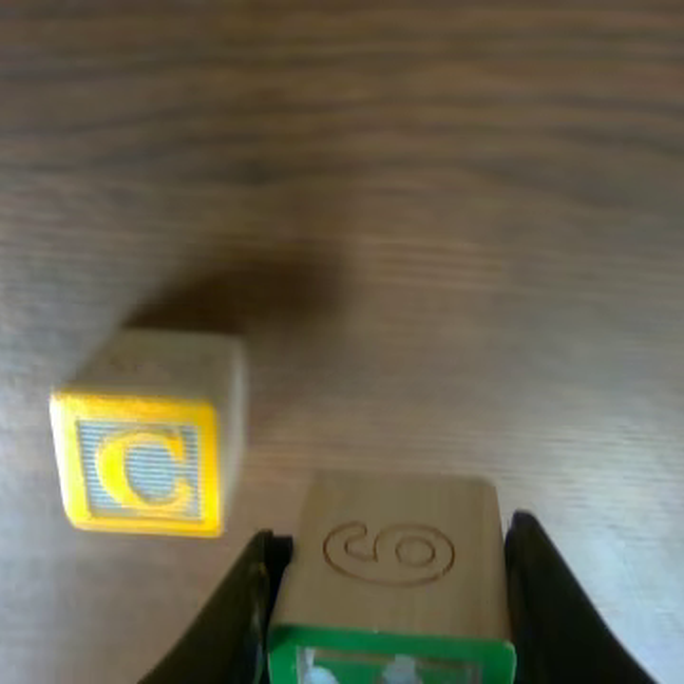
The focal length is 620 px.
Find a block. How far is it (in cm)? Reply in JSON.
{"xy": [149, 409], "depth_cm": 11.1}
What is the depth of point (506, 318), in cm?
13.7
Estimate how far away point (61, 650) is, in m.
0.18
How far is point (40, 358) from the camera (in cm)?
13.7
